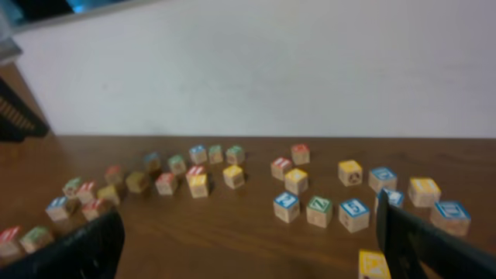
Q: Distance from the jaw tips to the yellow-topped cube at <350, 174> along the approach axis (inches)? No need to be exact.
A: 12
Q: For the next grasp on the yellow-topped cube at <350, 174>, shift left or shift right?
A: right
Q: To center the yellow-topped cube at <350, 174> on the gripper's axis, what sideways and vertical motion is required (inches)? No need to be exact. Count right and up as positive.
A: 7, -7
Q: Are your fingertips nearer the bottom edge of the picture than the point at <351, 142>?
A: yes
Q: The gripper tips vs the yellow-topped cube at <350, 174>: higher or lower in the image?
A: lower
